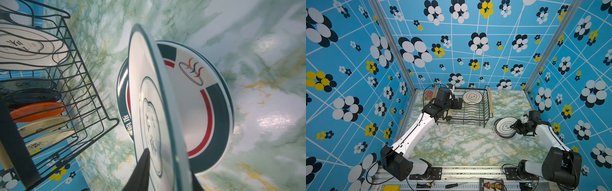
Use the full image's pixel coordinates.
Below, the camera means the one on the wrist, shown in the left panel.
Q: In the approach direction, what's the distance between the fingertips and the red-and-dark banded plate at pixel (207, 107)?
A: 3.9 centimetres.
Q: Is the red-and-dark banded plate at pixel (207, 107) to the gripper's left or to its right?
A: Right.
